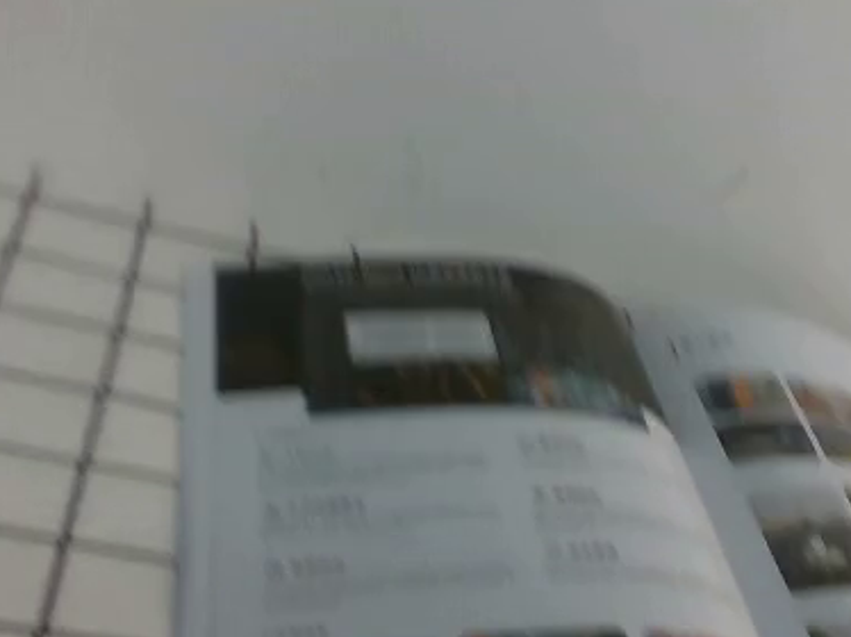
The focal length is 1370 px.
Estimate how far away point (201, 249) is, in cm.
63.5
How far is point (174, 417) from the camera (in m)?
0.539
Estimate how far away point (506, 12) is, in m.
0.617
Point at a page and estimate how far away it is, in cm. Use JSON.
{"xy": [465, 619], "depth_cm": 46.7}
